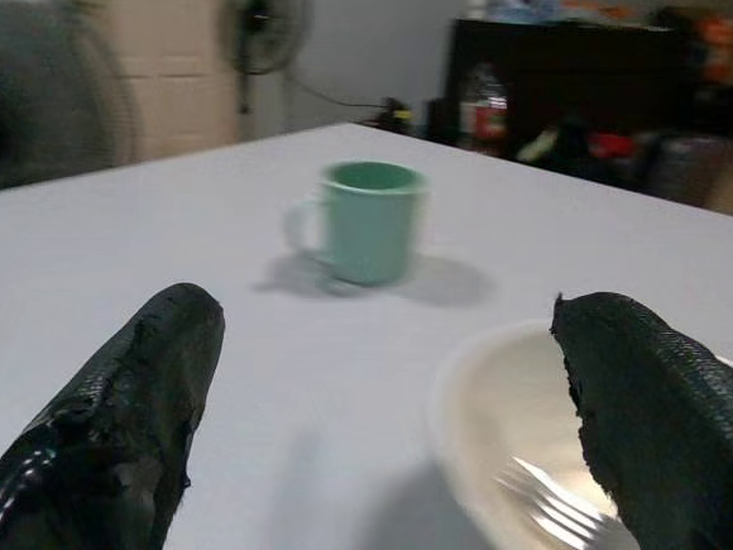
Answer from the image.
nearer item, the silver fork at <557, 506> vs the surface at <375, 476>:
silver fork at <557, 506>
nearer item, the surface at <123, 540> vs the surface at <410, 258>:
surface at <123, 540>
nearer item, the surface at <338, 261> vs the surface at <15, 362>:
surface at <15, 362>
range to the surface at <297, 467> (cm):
22.9
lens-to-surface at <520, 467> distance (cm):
21.0
